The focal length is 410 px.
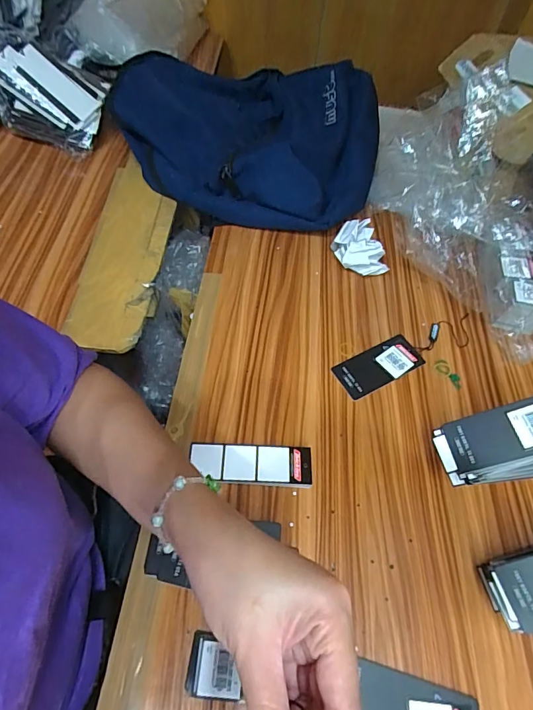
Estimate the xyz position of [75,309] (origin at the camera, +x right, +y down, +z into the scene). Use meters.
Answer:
(-0.241, -0.057, 0.520)

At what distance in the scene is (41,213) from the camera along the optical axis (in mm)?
606

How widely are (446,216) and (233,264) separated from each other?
303 millimetres

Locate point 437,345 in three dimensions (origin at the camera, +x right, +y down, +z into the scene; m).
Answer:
(0.213, -0.012, 0.515)

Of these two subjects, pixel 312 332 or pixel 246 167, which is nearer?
pixel 312 332

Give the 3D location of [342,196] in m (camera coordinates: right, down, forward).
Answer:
(0.110, -0.228, 0.594)

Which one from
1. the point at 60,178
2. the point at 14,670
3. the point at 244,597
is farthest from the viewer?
the point at 60,178

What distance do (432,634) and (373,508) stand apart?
0.354 ft

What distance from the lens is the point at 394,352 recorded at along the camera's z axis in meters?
0.502

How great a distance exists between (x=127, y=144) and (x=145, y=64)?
13.6cm

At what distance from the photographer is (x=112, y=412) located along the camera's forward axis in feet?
1.006

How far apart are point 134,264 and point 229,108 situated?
1.224 feet

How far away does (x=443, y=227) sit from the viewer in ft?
1.867

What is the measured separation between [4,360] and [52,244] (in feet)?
1.201

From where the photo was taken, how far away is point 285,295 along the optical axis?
55.0 cm

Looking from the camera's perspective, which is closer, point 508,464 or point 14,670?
point 14,670

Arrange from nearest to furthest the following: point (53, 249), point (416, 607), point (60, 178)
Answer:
1. point (416, 607)
2. point (53, 249)
3. point (60, 178)

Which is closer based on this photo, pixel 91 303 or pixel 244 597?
pixel 244 597

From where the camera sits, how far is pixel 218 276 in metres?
0.555

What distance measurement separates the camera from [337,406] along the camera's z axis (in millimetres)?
461

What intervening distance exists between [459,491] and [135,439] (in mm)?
328

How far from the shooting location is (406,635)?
1.139 feet

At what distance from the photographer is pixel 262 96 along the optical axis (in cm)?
72.8
